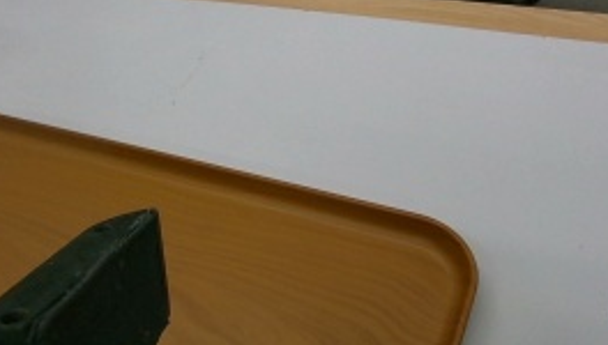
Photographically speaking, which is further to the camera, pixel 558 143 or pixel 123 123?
pixel 123 123

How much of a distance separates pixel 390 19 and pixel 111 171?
0.253m

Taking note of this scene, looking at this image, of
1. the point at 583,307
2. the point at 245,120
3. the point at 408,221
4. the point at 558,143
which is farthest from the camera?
the point at 245,120

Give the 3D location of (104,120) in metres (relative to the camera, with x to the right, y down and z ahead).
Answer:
(-0.136, -0.035, 0.357)

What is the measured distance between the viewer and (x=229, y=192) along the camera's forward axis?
0.920 feet

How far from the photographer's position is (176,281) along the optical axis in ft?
0.784

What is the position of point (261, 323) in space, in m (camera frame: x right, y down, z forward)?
(-0.018, 0.065, 0.215)

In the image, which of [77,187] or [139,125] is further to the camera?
[139,125]

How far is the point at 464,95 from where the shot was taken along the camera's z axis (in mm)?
326

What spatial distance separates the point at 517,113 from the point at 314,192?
0.143m

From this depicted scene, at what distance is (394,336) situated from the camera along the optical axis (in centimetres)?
20.1

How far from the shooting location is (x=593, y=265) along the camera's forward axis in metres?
0.214

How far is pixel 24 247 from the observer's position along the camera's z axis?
0.271 metres

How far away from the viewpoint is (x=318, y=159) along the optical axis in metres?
0.296

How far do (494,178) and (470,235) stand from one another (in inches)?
1.75

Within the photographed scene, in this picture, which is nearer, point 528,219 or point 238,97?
point 528,219

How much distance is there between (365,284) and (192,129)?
170 mm

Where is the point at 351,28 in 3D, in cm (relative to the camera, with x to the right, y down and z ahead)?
(4.0, -11.9, 41.8)

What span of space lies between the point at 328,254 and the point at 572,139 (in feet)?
0.529

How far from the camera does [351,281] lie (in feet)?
0.736

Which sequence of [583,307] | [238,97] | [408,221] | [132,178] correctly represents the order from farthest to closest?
[238,97] → [132,178] → [408,221] → [583,307]

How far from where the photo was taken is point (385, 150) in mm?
294

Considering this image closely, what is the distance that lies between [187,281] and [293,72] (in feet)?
0.629
